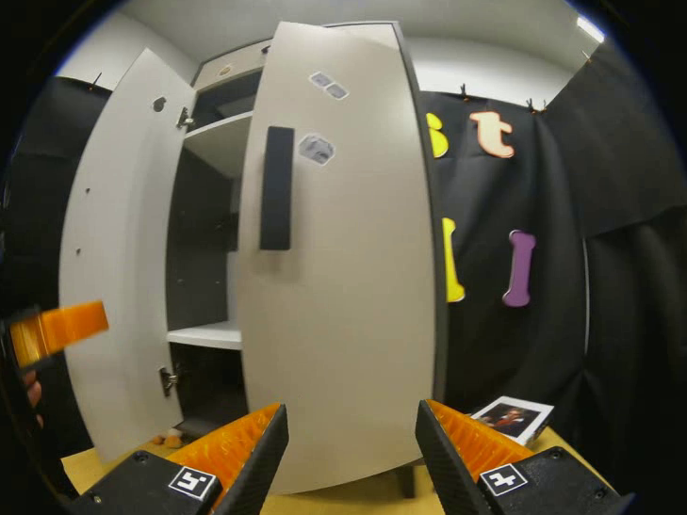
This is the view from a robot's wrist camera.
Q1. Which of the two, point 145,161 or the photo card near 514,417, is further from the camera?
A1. point 145,161

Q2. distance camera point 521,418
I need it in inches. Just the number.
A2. 14.3

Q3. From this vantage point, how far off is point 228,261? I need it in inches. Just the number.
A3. 31.5

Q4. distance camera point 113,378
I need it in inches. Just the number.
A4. 12.9

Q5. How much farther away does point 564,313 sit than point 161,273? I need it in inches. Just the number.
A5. 9.8

